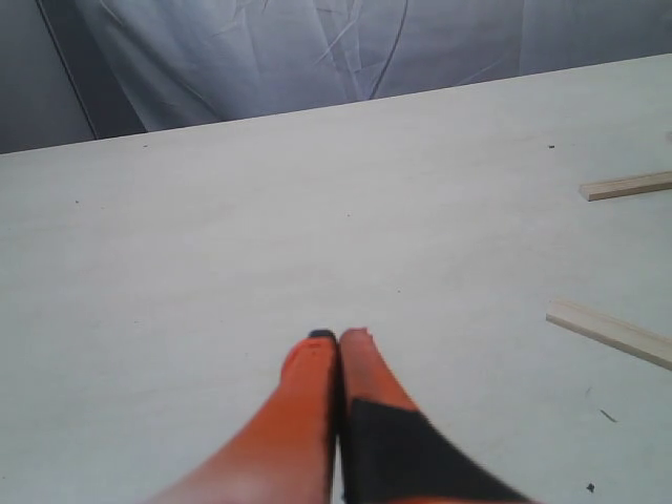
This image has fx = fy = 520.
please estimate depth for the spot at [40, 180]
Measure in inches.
approx. 23.7 inches

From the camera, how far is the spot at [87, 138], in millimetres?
approx. 1045 millimetres

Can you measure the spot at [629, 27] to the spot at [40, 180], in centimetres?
approx. 83.8 centimetres

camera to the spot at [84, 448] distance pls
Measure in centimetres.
approx. 30.4 centimetres

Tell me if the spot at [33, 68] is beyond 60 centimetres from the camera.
yes

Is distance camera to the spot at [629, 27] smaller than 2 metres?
yes

